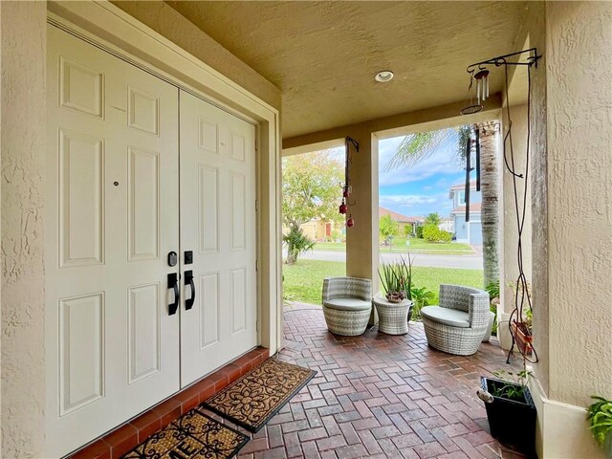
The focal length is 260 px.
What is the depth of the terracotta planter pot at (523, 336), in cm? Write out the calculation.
Opposite edges: (518, 321), (528, 356)
Physical size ≈ 31.7 cm
Size in the image = √((528 − 518)² + (356 − 321)²) = 36 px
Depth = focal length × physical size / size in the image = 260 × 31.7 / 36 = 228.9 cm
